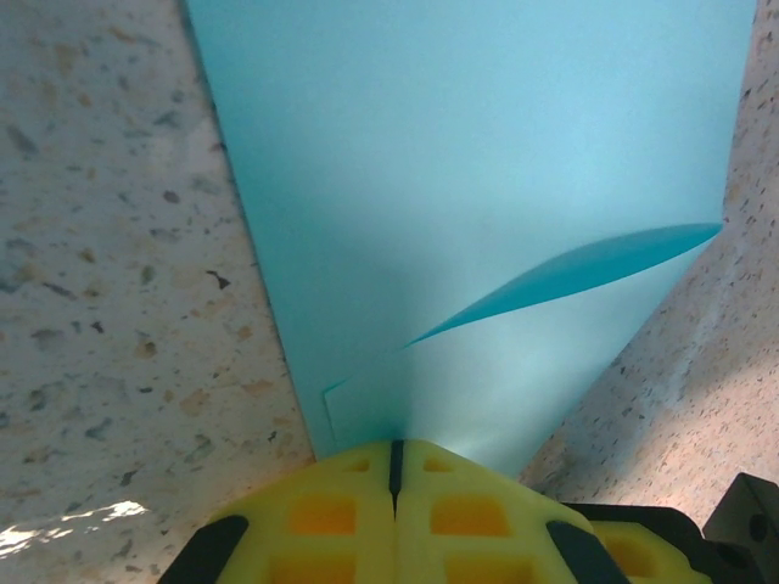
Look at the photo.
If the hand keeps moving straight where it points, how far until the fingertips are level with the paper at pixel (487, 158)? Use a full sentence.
Counting only the direction the gripper points, the paper at pixel (487, 158) is ahead of the jaw tips by 0.9 cm.
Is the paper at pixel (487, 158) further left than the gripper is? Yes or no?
No
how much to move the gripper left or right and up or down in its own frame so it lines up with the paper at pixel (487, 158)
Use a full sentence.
To line the gripper up with the paper at pixel (487, 158) in its own frame, it should move 1.4 cm to the right and 5.8 cm up.
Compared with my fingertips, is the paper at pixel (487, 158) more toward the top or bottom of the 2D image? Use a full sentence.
The paper at pixel (487, 158) is nearer the top of the 2D image than the fingertips.
